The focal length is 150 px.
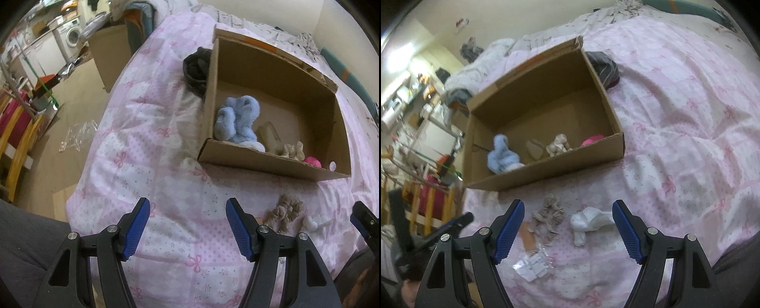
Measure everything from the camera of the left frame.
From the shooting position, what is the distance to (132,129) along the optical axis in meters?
0.229

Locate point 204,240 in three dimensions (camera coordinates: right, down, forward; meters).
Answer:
(0.021, 0.103, 0.168)

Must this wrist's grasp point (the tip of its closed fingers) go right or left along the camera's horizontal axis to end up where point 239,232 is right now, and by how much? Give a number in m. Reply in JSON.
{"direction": "right", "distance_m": 0.033}

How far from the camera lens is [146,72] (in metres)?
0.288

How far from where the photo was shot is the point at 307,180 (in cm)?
20.5

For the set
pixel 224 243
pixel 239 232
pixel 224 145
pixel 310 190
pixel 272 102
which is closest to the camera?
pixel 239 232

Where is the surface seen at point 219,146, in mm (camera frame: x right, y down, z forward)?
(31, -14, 139)

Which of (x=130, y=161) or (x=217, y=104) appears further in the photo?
(x=217, y=104)

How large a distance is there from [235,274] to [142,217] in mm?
147

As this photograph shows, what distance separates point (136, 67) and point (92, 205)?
0.333m

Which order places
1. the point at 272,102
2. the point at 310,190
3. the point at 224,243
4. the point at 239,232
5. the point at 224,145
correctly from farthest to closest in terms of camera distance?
the point at 272,102, the point at 310,190, the point at 224,243, the point at 224,145, the point at 239,232

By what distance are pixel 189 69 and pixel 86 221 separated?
0.340 m

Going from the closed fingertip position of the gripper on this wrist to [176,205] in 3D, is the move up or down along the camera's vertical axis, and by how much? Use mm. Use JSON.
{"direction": "down", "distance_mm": 23}

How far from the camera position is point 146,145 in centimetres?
21.5

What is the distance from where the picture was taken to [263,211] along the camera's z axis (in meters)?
0.186

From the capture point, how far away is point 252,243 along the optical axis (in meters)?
0.063

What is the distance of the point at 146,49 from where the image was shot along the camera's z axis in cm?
31.7

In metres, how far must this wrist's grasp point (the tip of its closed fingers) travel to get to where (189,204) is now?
0.060

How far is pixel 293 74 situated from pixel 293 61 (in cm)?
19.8

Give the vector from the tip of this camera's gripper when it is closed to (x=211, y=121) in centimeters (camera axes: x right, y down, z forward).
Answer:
(2.2, -7.1, 0.0)

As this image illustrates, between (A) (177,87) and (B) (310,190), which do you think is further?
(A) (177,87)

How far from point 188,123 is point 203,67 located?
138 millimetres

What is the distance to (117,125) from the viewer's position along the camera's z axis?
254mm

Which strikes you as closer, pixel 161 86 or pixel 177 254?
pixel 177 254

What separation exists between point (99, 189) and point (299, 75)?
395 millimetres

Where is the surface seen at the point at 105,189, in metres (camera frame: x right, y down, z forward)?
(-0.119, 0.041, 0.186)

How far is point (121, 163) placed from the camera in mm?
206
